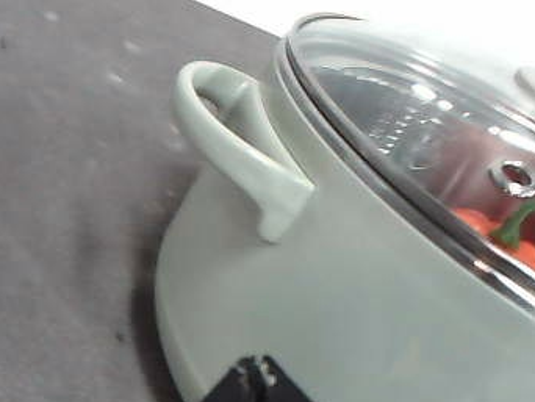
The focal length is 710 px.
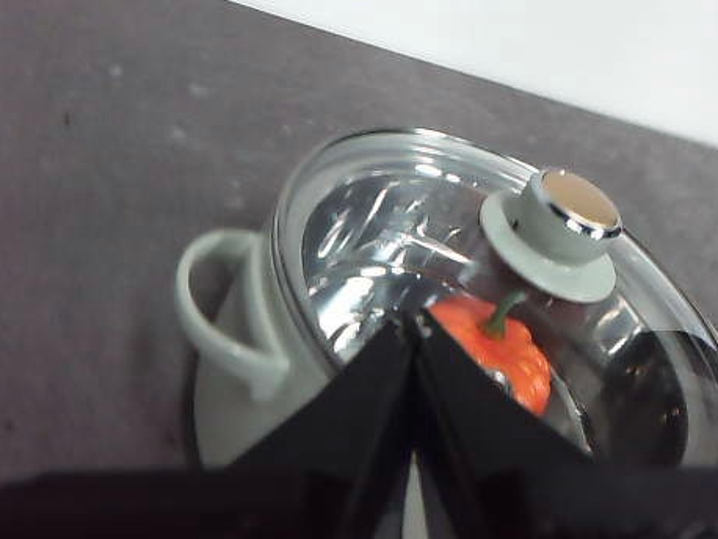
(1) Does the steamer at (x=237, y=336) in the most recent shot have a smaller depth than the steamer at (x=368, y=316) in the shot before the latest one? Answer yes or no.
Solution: no
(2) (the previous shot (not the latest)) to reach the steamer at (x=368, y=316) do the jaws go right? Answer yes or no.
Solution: yes
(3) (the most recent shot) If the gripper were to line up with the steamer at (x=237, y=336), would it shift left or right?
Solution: left
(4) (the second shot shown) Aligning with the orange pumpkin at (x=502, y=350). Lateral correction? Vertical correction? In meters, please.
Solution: right 0.045 m, down 0.127 m
